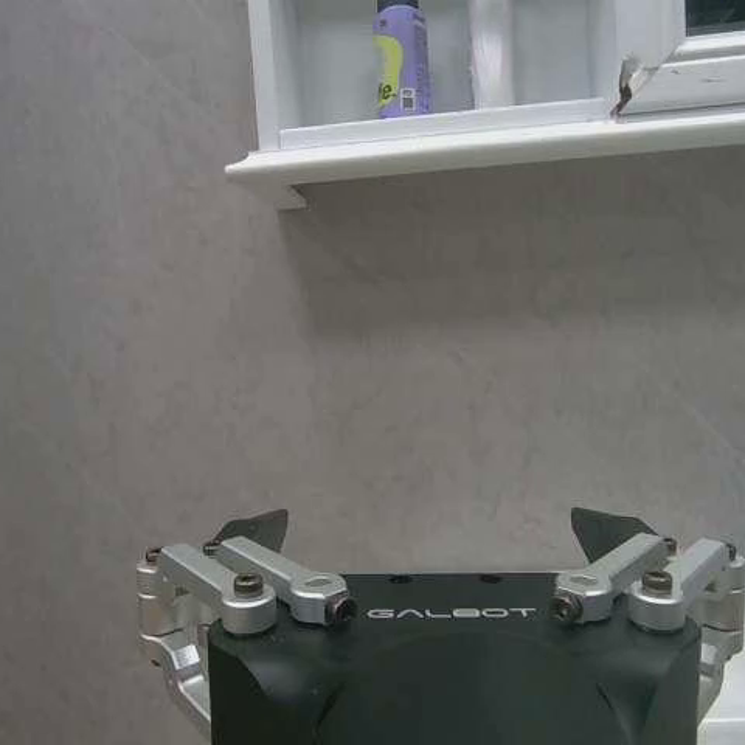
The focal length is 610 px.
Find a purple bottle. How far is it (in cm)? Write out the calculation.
Position in the image: (402, 93)
Edges: (381, 59), (426, 57)
Apparent size = √((426 − 381)² + (59 − 57)²) = 45 px
Actual size ≈ 3.7 cm
Depth = focal length × actual size ÷ apparent size = 610 × 3.7 ÷ 45 = 50.2 cm
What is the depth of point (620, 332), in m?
0.566
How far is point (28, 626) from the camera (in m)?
0.660
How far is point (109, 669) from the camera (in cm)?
65.5
